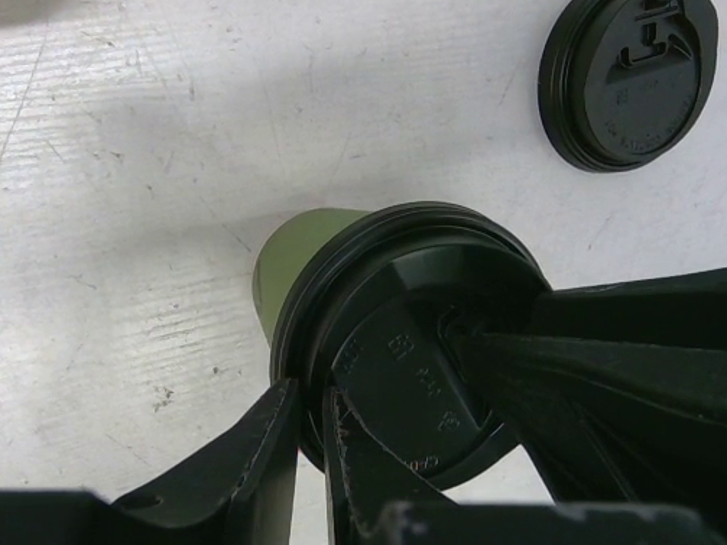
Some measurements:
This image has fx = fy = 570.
**Question:** In order to align with the black lid seen at (627, 68), should the arm translate left or right?
**Answer:** right

**Question:** From this vantage point, how far off is the black lid seen at (627, 68)? In cm, please. Number only.
**Answer:** 26.0

